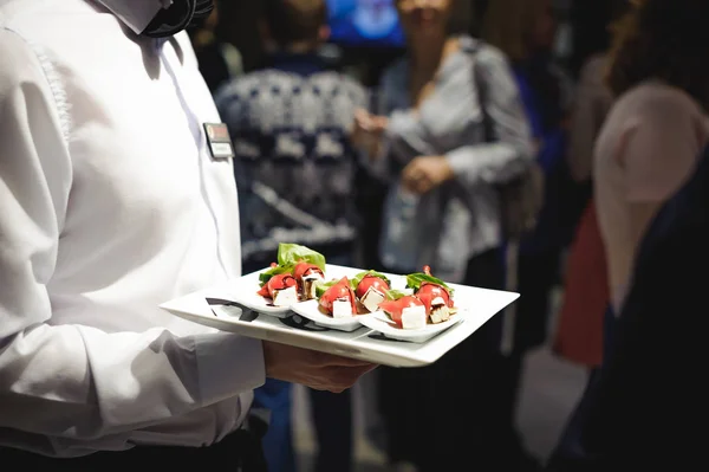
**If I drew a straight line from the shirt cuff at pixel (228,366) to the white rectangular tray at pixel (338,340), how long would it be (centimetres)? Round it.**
15 centimetres

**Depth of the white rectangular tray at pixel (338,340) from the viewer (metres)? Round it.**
1.14 metres

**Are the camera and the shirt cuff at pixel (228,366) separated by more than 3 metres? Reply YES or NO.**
NO

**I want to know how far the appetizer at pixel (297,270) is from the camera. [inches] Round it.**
50 inches

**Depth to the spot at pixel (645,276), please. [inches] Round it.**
45 inches

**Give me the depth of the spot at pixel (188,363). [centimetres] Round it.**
122 centimetres

